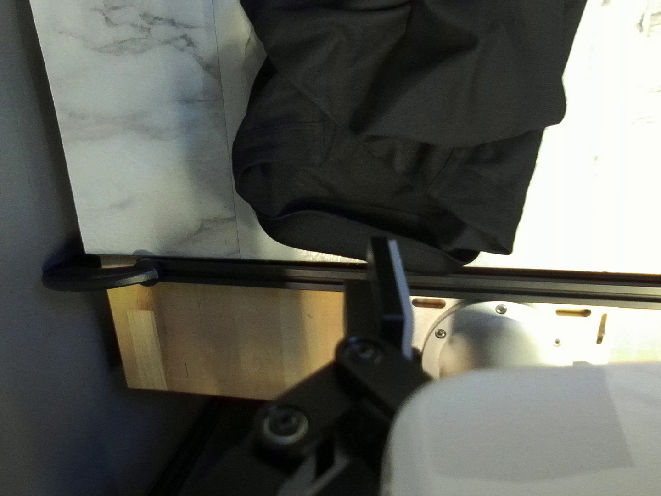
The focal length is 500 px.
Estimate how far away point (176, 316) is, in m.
0.499
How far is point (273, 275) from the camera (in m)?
0.439
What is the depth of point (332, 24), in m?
0.326
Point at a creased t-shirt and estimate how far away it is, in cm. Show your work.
Pixel: (408, 98)
Opposite edges: (237, 136), (541, 136)
Apparent span = 541 - 237 = 304 px
Real span ≈ 21.4 cm
Distance from the camera = focal length · real span / apparent span = 500 · 21.4 / 304 = 35.2 cm
